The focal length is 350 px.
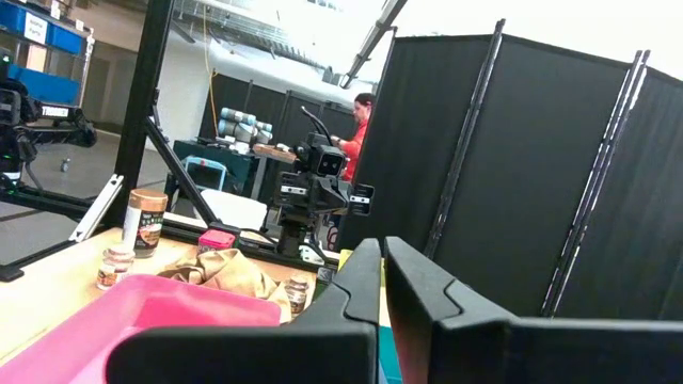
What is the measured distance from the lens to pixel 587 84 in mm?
1301

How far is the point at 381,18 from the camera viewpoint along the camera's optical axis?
2.646 meters

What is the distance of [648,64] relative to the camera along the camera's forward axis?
125.7cm

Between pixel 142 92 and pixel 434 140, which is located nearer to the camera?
pixel 142 92

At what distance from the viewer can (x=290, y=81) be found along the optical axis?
475.6 cm

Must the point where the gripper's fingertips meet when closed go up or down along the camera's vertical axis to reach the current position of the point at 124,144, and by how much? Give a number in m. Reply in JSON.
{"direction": "up", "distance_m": 0.118}

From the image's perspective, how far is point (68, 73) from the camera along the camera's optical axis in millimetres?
4163

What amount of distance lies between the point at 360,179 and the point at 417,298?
1605 millimetres

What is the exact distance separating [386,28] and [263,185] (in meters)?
1.603

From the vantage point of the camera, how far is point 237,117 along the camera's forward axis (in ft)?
8.966

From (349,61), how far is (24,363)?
430.8 cm

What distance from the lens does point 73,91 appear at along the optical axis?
13.726ft

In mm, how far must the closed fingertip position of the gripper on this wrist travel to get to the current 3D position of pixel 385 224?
1487

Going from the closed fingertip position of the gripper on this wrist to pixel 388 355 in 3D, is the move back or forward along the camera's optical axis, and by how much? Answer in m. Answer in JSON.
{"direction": "forward", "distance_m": 0.360}

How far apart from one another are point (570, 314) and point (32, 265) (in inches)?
69.48

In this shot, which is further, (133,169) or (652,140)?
(652,140)

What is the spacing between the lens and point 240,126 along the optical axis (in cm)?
275.9

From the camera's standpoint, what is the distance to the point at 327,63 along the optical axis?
4.596 m

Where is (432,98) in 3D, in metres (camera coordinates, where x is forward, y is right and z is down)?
(1.488, 0.387, -0.411)

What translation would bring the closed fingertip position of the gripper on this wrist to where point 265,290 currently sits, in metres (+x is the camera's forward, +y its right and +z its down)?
(0.390, -0.123, 0.122)

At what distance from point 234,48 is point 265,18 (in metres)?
1.131

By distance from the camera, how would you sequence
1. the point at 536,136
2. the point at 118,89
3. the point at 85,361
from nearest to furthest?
1. the point at 85,361
2. the point at 536,136
3. the point at 118,89

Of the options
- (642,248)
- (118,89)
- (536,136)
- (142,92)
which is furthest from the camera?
(118,89)

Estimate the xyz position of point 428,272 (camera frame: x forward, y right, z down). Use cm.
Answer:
(8.0, 2.0, 1.8)

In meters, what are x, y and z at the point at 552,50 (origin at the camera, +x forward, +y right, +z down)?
(1.307, 0.799, -0.548)

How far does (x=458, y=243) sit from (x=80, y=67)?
4.988 metres
